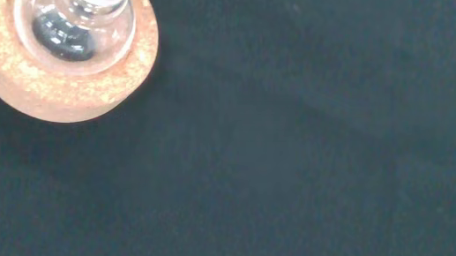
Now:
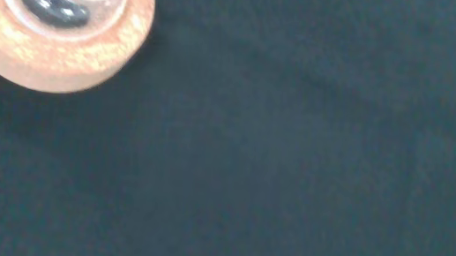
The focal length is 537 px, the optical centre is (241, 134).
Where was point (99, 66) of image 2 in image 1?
[108, 99]
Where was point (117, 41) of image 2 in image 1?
[125, 75]
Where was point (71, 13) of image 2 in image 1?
[82, 49]
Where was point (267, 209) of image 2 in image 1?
[263, 231]
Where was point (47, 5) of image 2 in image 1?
[59, 42]
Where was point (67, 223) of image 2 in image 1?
[75, 248]
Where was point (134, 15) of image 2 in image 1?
[140, 50]
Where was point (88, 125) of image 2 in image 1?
[94, 154]
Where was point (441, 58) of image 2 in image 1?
[420, 86]
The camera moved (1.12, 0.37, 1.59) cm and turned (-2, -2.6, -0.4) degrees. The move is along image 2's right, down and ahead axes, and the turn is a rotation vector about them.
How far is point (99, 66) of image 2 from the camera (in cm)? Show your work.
Match in image 1: (108, 99)
Lens distortion: small
Without the rotation = (108, 99) rotated by (2, 2.6, 0.4) degrees = (134, 80)
Shift in x = 134 - 99 = 35 px
Pixels from centre = 134 - 241 = -107 px
Depth = (focal length · move right - pixels from centre · move ahead) / shift = (537 · 1.12 - (-107) · 1.59) / 35 = (601.44 - (-170.13)) / 35 = 771.57 / 35 = 22.0 cm
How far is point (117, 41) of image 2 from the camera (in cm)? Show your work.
Match in image 1: (125, 75)
Lens distortion: small
Without the rotation = (125, 75) rotated by (2, 2.6, 0.4) degrees = (150, 56)
Shift in x = 150 - 117 = 33 px
Pixels from centre = 150 - 241 = -91 px
Depth = (focal length · move right - pixels from centre · move ahead) / shift = (537 · 1.12 - (-91) · 1.59) / 33 = (601.44 - (-144.69)) / 33 = 746.13 / 33 = 22.6 cm
